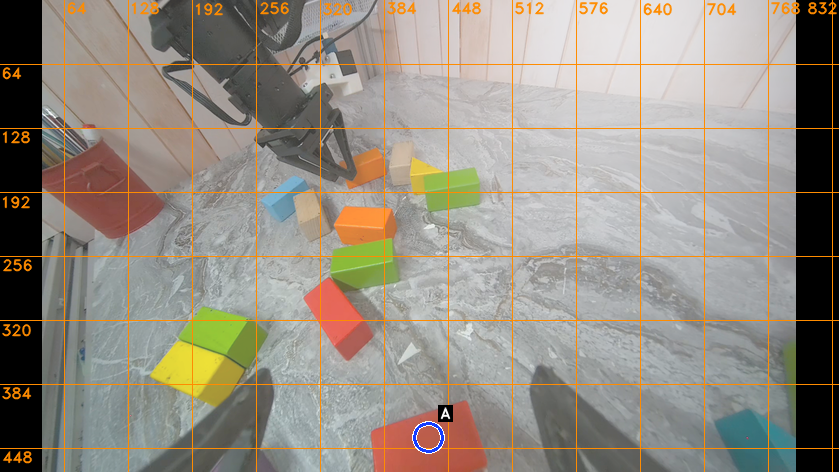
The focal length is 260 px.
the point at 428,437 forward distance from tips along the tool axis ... 2 centimetres
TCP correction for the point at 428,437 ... right: 1 centimetre / down: 7 centimetres
